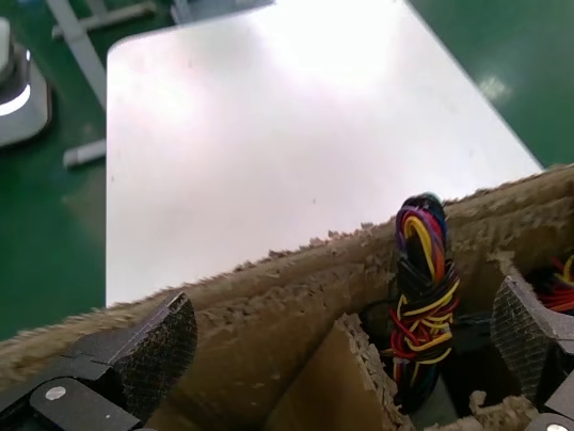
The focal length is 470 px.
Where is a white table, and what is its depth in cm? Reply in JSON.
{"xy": [302, 128], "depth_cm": 71.4}
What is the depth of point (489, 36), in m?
2.03
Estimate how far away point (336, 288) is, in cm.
24.5
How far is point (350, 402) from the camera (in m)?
0.25
